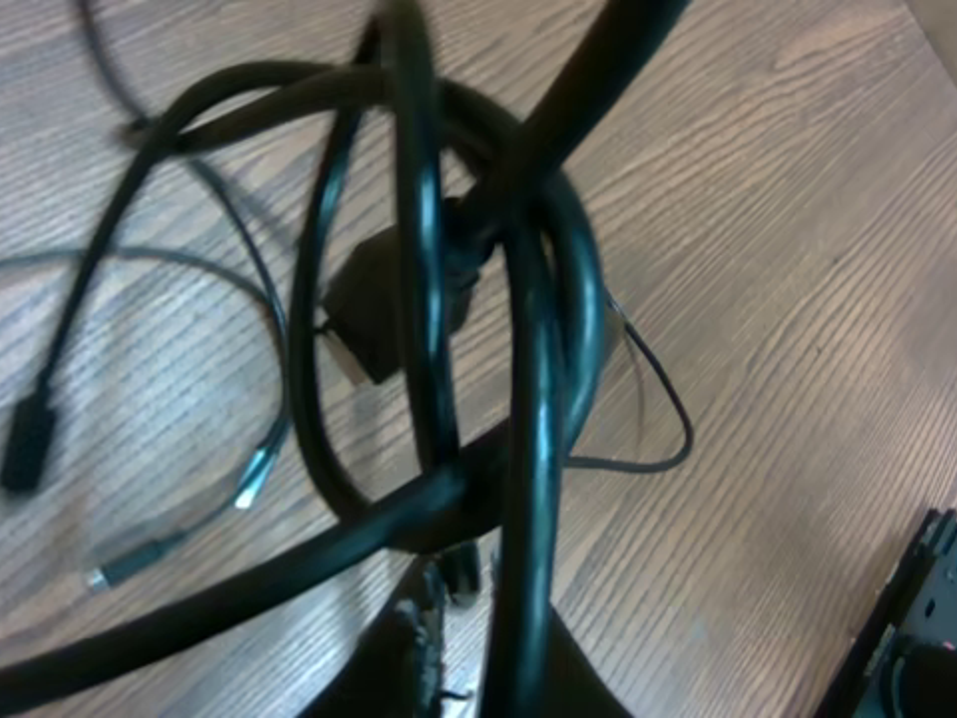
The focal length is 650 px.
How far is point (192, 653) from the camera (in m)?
0.288
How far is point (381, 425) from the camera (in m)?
0.346
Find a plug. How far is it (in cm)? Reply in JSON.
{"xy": [30, 431], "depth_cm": 27.8}
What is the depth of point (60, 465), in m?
0.281
